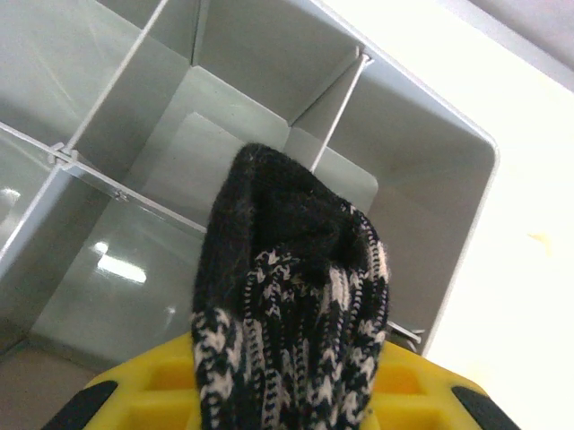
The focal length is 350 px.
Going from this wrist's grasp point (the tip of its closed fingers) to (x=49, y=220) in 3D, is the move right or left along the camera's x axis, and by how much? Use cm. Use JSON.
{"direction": "left", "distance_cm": 7.4}

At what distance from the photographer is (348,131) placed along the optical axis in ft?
0.572

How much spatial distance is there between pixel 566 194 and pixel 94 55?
0.312 meters

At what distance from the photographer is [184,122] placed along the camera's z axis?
0.576 feet

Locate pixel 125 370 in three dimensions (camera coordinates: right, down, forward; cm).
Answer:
(-3.0, 3.0, 6.8)

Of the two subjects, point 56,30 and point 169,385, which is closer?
point 169,385

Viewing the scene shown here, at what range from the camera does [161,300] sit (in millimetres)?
169

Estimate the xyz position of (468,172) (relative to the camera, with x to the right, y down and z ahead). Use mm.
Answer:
(77, -19, 143)

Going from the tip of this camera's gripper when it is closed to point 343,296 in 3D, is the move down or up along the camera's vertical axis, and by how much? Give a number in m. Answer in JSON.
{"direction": "up", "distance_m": 0.020}

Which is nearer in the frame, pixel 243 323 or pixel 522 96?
pixel 243 323

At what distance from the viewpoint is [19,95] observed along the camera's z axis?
156 mm

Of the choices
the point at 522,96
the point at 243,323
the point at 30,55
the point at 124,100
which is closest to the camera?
the point at 243,323

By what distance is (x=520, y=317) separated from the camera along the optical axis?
23.3 cm

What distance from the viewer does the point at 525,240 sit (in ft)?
0.778

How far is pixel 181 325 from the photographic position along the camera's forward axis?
0.171 m

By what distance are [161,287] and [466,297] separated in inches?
7.19

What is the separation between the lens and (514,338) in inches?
9.07

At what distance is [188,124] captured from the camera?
0.577 ft

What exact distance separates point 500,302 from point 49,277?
0.832 feet

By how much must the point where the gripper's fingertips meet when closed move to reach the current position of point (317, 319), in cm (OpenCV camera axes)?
(0.6, -1.6, -3.0)

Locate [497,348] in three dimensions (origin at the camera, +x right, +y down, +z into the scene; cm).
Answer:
(14.0, 8.5, 22.6)

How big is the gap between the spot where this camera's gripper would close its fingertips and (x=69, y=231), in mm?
96

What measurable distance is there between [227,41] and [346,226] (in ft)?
0.400

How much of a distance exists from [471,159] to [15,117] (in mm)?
197

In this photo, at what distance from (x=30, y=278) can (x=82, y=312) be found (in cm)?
4.3

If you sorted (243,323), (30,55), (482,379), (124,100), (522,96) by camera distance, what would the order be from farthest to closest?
1. (522,96)
2. (482,379)
3. (30,55)
4. (124,100)
5. (243,323)

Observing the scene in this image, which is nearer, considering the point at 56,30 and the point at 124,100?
the point at 124,100
